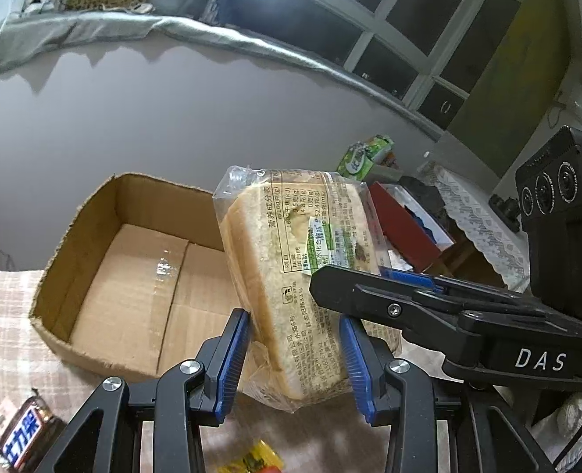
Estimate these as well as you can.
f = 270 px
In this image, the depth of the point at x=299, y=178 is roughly 5.4 in.
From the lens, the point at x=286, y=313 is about 4.3 in away.
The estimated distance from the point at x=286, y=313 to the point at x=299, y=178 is 2.7 in.
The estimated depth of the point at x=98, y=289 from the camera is 7.4 in.
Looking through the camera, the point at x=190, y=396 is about 2.6 in away.
